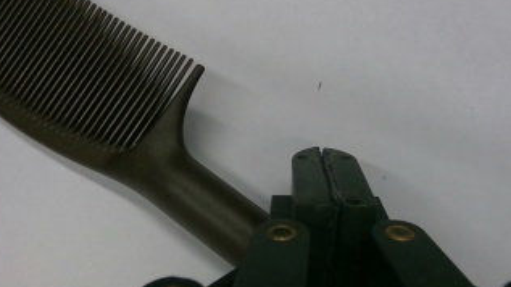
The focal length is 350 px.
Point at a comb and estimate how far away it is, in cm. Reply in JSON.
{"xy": [86, 84], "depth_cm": 11.1}
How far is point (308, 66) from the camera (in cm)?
13.9
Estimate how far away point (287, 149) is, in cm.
12.6
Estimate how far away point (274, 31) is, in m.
0.144
